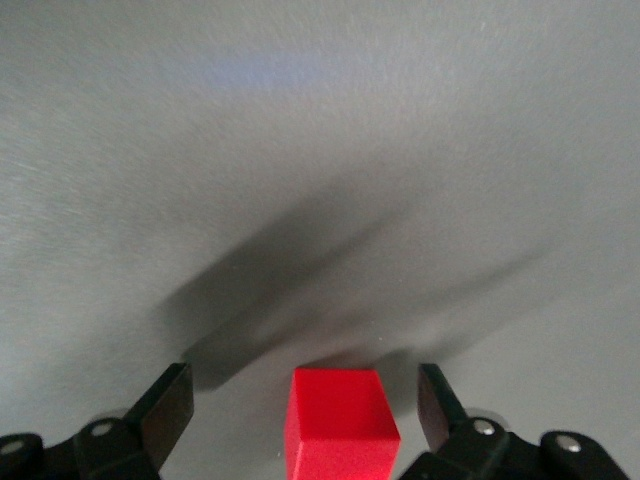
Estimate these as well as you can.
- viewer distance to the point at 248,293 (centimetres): 14.1
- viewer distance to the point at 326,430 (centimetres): 12.9
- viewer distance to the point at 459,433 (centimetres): 10.2
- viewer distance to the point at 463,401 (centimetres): 17.7
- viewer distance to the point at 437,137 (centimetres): 13.0
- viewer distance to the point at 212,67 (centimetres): 11.2
